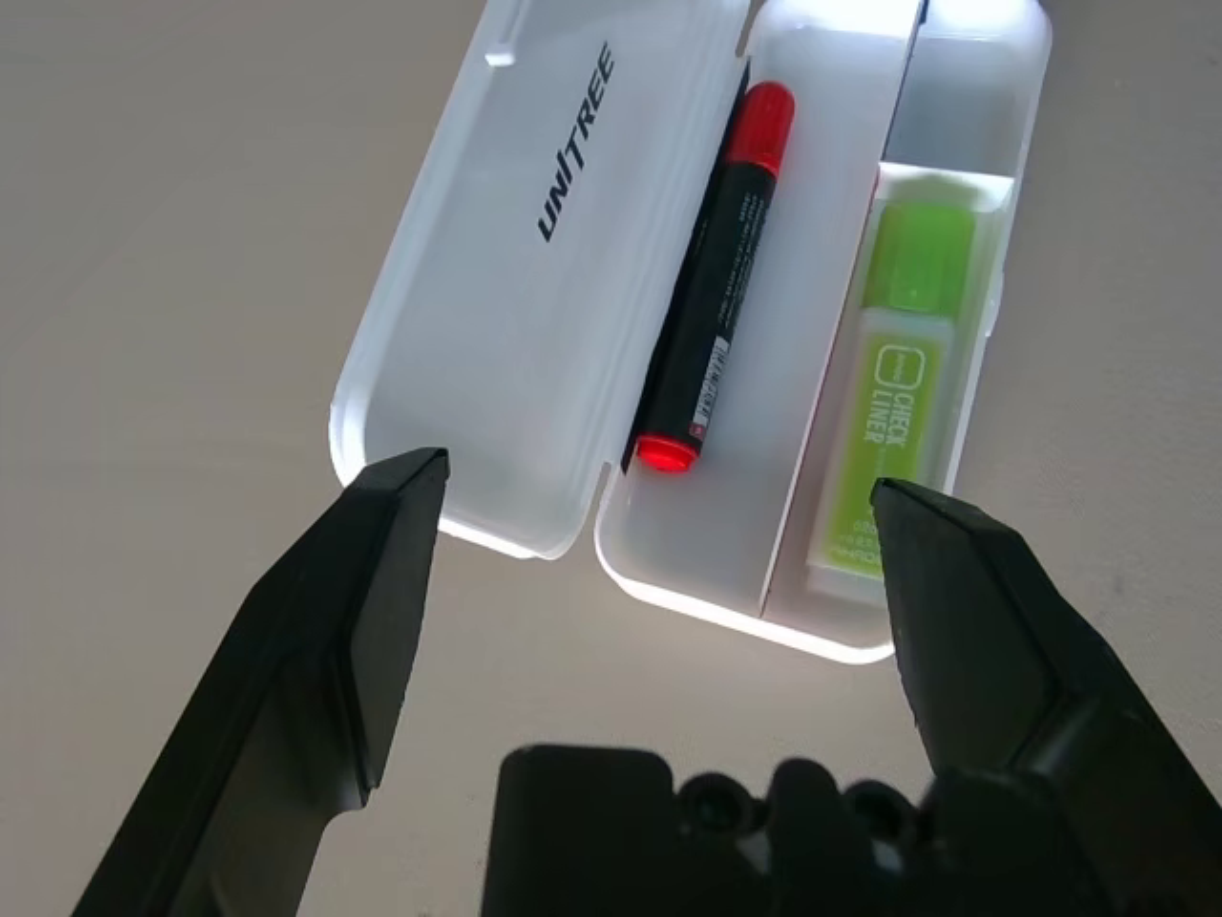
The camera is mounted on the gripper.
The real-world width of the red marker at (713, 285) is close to 20 mm.
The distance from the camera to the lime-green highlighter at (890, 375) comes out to 202 mm.
